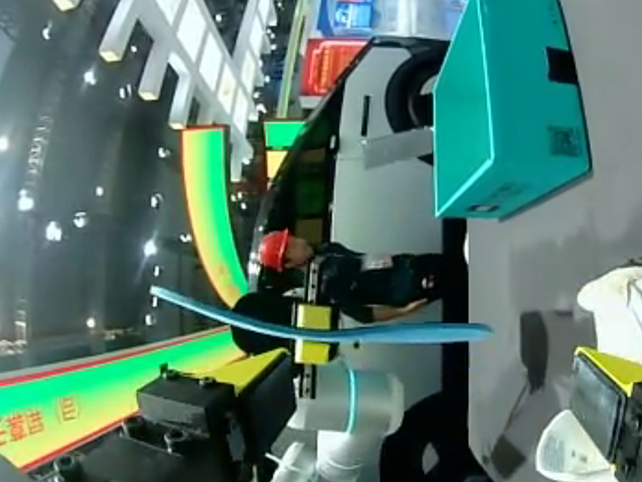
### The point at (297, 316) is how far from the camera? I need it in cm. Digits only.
38.4

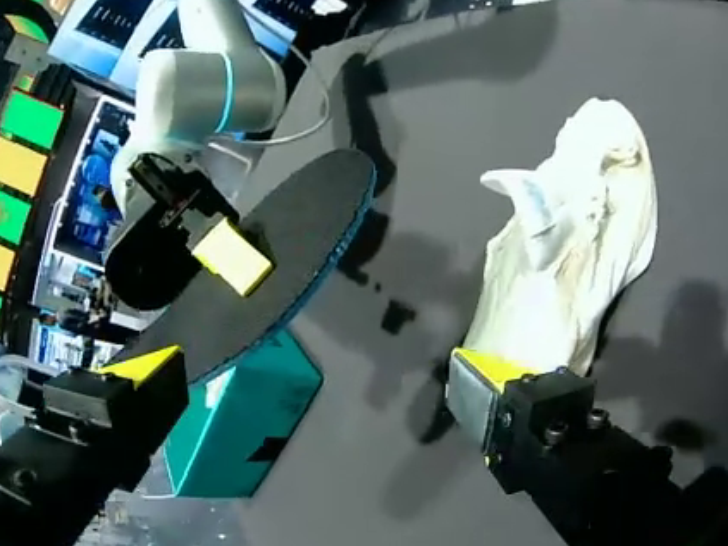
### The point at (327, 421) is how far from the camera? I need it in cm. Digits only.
47.4

